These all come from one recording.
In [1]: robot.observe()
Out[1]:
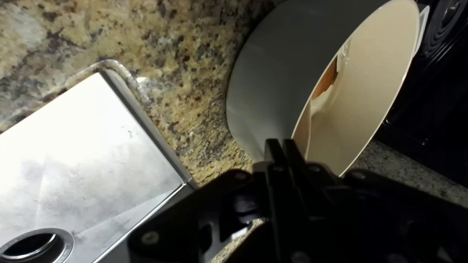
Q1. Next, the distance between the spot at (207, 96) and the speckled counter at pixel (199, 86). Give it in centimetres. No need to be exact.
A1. ~2 cm

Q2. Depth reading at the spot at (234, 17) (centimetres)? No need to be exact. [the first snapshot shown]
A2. ~27 cm

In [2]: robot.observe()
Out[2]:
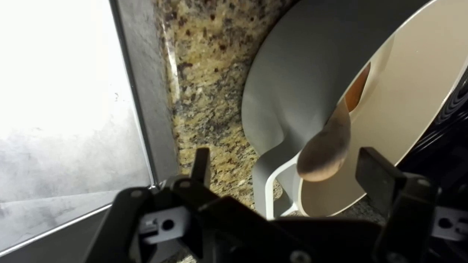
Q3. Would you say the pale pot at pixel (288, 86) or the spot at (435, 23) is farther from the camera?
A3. the spot at (435, 23)

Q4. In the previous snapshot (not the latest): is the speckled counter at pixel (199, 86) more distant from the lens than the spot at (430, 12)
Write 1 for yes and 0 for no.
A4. 0

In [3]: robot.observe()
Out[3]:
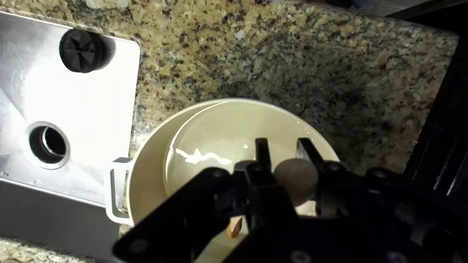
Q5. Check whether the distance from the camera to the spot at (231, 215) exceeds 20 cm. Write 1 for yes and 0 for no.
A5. 0

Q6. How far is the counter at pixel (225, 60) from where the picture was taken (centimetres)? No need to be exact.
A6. ~36 cm

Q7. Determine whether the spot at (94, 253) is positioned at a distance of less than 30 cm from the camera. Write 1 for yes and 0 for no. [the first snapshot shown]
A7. 0

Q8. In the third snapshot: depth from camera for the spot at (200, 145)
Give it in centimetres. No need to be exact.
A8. ~38 cm

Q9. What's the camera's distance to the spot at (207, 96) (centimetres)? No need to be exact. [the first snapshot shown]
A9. ~30 cm

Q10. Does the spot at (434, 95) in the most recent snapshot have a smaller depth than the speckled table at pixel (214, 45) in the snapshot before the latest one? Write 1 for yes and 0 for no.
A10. 0

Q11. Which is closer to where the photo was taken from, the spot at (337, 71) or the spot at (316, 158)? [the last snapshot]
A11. the spot at (316, 158)

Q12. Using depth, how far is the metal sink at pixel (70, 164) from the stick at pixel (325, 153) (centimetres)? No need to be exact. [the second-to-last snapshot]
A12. ~35 cm

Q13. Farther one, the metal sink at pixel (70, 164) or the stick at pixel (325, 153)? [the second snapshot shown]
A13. the metal sink

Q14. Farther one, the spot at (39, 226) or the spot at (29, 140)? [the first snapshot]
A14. the spot at (39, 226)

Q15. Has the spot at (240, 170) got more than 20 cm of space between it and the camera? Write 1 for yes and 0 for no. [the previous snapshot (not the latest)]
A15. 1

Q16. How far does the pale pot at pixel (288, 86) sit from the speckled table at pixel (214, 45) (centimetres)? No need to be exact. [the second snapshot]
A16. ~7 cm

